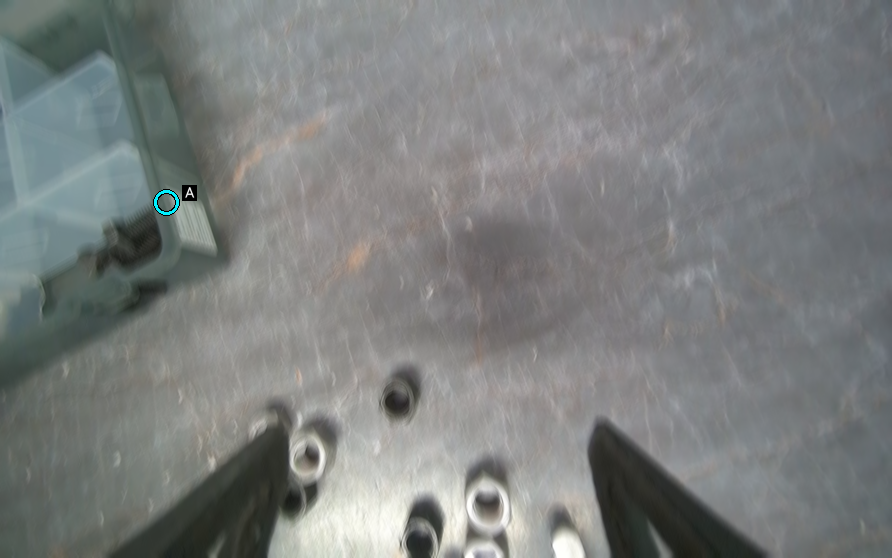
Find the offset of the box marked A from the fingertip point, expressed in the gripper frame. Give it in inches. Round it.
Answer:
left by 6 inches, up by 1 inch, forward by 5 inches
